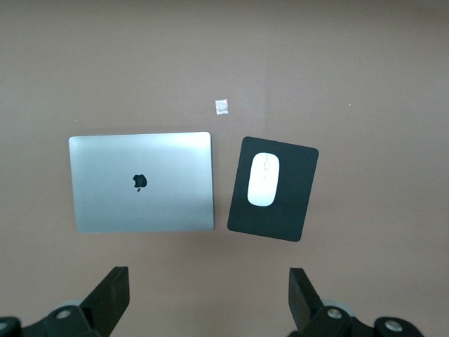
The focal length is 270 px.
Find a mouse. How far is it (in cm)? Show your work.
Pixel: (264, 175)
Endpoints: (259, 206), (267, 153)
Apparent span = sqrt((267 - 259)^2 + (206 - 153)^2) = 54 px
Physical span ≈ 11.4 cm
Distance = focal length * physical span / apparent span = 270 * 11.4 / 54 = 57.0 cm
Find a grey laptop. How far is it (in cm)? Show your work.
Pixel: (137, 182)
Endpoints: (73, 185), (212, 180)
Apparent span = sqrt((212 - 73)^2 + (185 - 180)^2) = 139 px
Physical span ≈ 30.0 cm
Distance = focal length * physical span / apparent span = 270 * 30.0 / 139 = 58.3 cm
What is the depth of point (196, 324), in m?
0.619
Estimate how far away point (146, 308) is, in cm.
61.8
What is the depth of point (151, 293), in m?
0.614
